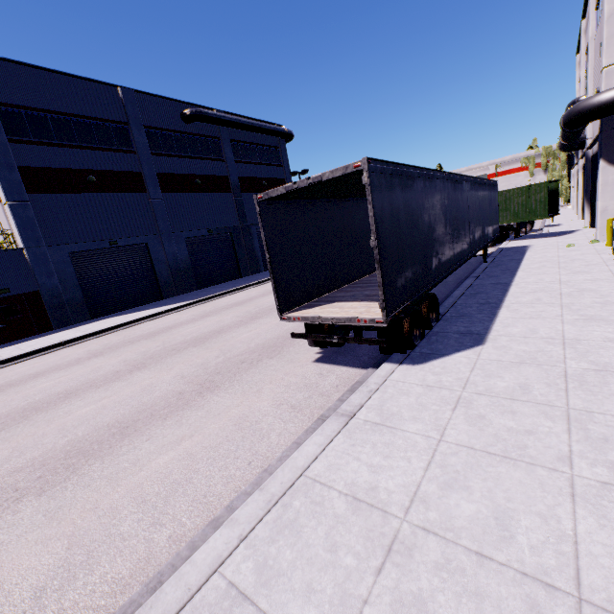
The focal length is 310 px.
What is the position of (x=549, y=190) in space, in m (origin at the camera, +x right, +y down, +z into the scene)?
(15.50, -7.46, 19.64)

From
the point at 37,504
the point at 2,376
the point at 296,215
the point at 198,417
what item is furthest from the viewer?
the point at 2,376

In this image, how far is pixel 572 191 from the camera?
125 feet

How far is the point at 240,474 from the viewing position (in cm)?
426

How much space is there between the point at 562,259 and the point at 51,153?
2745cm

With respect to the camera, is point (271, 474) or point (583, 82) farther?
point (583, 82)

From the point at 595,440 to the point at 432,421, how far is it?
5.55ft

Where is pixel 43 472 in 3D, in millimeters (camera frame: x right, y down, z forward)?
(-4393, 2761, 5121)

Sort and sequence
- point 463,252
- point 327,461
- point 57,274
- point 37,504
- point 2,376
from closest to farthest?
point 327,461 → point 37,504 → point 463,252 → point 2,376 → point 57,274

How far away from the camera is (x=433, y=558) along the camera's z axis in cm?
254

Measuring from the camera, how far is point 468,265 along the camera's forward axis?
1644 centimetres

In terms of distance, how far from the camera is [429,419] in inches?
168

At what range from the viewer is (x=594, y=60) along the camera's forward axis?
59.5 feet

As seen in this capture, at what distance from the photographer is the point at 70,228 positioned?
62.9ft

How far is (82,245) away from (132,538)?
841 inches

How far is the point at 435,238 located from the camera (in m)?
7.81

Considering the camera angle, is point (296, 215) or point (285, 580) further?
point (296, 215)

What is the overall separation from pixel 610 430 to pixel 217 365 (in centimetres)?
783

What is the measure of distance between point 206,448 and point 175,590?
238 centimetres

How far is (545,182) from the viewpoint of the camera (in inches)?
715

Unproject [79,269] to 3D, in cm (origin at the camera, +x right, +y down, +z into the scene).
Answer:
(-1470, -245, 1981)

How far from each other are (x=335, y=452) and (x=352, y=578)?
1.51 metres

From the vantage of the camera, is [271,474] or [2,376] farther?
[2,376]
